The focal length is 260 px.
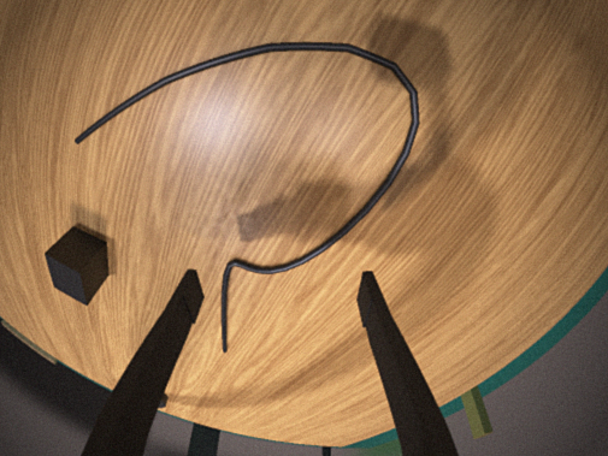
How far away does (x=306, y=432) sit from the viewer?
43.6 centimetres

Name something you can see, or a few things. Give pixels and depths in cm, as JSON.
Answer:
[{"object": "cube", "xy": [78, 265], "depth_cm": 14.4}]

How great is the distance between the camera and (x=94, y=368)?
323mm

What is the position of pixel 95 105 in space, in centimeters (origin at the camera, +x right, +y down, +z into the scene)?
(-13.9, -8.7, 12.0)

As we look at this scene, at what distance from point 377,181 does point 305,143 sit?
51mm

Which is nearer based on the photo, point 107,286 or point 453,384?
point 107,286

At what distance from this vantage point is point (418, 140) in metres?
0.142

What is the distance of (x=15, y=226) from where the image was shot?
162mm

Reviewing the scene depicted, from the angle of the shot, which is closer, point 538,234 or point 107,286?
point 538,234

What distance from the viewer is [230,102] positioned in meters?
0.131

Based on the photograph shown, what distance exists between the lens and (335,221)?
17.1cm

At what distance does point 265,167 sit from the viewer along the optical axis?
0.498 ft

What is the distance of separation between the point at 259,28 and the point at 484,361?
47.8 cm

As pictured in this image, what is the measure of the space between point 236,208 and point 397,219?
0.359 ft

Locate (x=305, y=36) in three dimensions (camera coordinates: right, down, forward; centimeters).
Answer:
(0.1, -10.3, 11.3)

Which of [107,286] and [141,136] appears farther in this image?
[107,286]

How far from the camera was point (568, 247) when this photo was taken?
0.185m

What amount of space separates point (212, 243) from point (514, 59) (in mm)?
255
